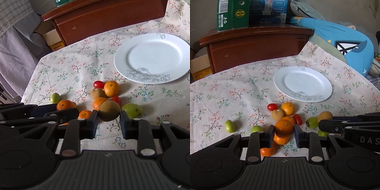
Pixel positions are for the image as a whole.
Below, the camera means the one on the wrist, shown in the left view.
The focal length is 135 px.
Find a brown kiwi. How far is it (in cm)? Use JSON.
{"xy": [109, 110], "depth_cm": 13.9}
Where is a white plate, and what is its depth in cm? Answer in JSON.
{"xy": [187, 54], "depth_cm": 28.1}
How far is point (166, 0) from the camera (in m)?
0.377
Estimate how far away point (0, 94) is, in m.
0.692
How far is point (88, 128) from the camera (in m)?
0.095
